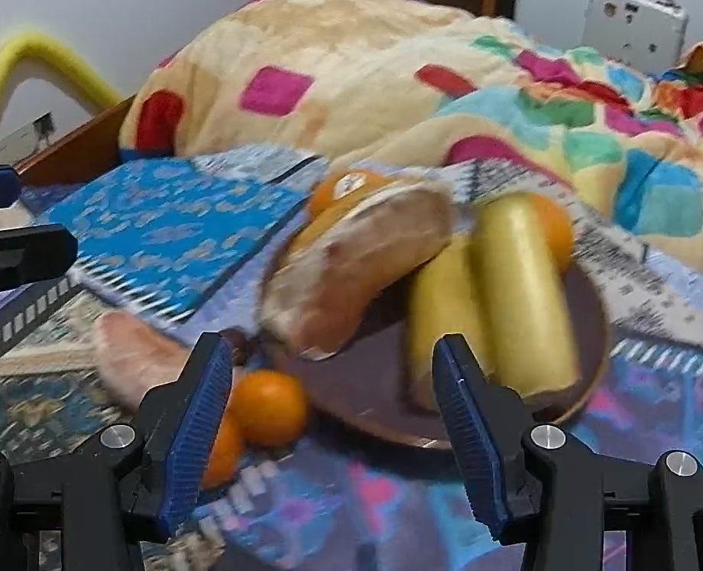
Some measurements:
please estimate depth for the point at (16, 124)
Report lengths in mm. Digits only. 1005
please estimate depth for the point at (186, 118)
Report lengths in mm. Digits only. 645
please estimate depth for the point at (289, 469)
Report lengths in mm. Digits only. 193
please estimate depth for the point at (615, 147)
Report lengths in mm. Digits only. 479
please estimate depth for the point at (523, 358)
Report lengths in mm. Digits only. 183
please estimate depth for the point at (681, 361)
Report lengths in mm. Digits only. 230
